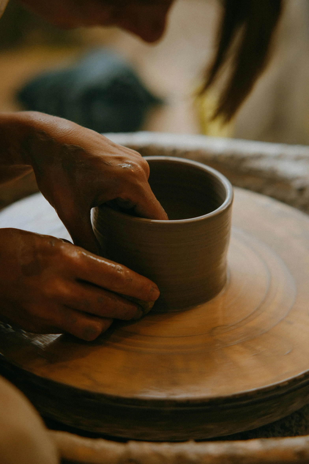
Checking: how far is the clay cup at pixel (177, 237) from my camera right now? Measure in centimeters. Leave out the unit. 43.6
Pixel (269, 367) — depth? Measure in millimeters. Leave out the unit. 421
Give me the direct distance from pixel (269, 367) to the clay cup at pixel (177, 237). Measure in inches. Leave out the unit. 4.7
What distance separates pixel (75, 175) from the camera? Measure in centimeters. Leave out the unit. 44.1
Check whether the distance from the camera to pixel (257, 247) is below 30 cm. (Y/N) N.
